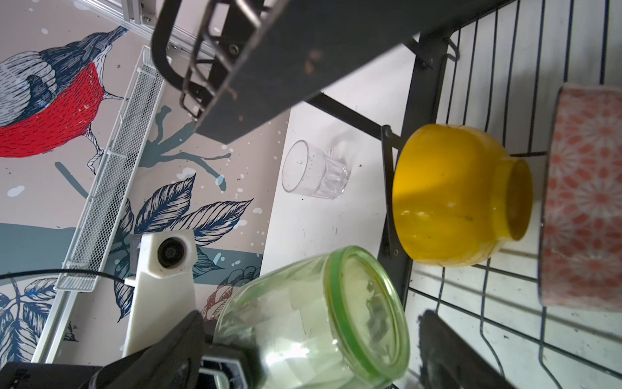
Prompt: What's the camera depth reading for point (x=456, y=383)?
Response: 7.2 centimeters.

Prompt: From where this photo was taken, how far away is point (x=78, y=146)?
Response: 49.4 centimeters.

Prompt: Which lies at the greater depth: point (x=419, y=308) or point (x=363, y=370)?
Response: Point (x=419, y=308).

